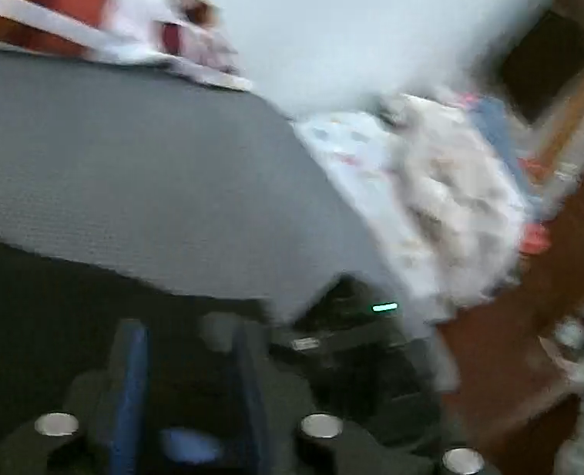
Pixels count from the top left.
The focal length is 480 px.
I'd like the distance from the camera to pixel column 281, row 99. 105.3 cm.
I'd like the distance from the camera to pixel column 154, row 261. 38.4 cm.
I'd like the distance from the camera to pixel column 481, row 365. 234.5 cm.
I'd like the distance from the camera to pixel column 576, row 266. 314.5 cm.
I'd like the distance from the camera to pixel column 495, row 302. 295.3 cm.
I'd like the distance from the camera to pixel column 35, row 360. 23.7 cm.
